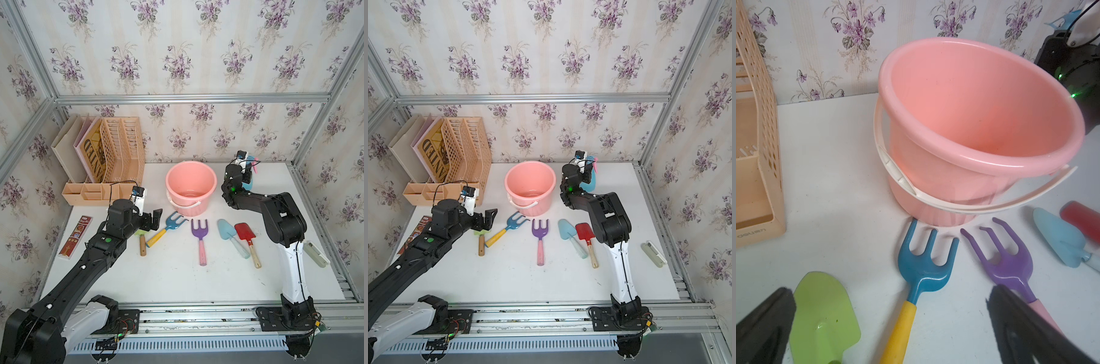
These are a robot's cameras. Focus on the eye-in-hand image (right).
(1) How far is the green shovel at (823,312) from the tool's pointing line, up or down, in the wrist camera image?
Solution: In the eye-in-hand camera, the up/down gap between the gripper's aim and the green shovel at (823,312) is 14.8 cm down.
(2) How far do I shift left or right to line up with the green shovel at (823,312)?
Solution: The off-center distance of the green shovel at (823,312) from the gripper centerline is 8.1 cm left.
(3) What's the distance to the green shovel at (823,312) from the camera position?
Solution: The green shovel at (823,312) lies at roughly 23.8 cm from the camera.
